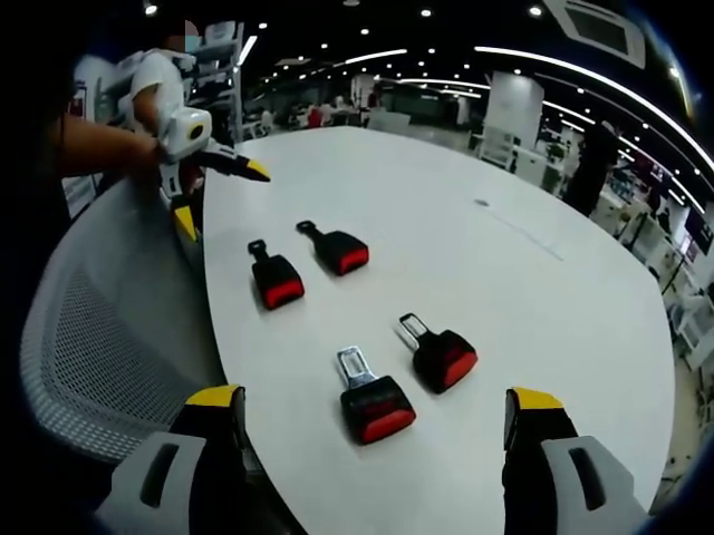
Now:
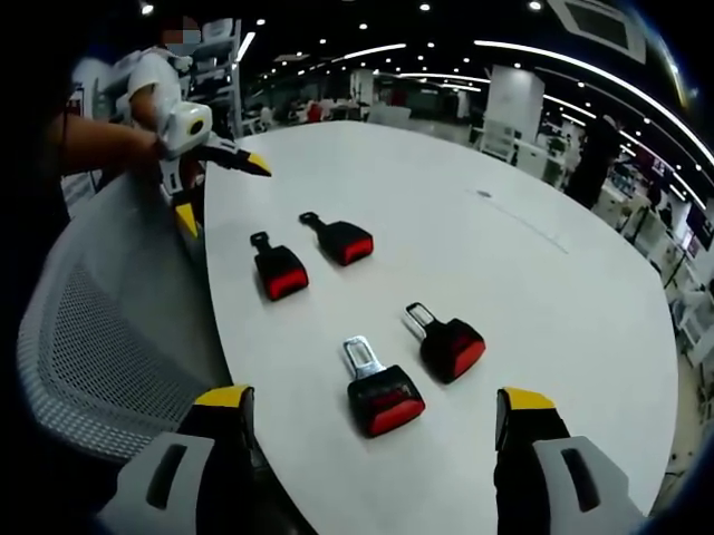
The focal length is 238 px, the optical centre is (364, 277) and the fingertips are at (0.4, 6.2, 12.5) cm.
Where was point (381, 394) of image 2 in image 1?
[373, 403]
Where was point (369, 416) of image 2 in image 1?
[362, 424]
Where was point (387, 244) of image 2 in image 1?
[383, 253]
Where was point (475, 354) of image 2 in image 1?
[467, 365]
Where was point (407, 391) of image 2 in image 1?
[398, 401]
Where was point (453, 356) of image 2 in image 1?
[445, 366]
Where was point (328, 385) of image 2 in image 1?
[322, 393]
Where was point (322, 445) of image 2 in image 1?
[316, 451]
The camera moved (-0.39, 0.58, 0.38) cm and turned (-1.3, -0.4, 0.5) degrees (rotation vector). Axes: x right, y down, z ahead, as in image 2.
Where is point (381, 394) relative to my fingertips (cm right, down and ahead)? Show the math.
Match in image 1: (373, 403)
Lens distortion: small
With the camera's turn undone = (373, 403) rotated by (1.3, 0.4, -0.5) degrees = (376, 396)
Disparity in x = 376 - 381 = -5 px, too small to triangulate
Depth ≈ 16.4 cm
Right of the camera ≈ 1.3 cm
Down from the camera ≈ 8.9 cm
Offset = (right, down, depth) - fingertips = (1.3, 8.9, 16.4) - (0.4, 6.2, 12.5) = (0.9, 2.7, 3.9) cm
Between the fingers? no
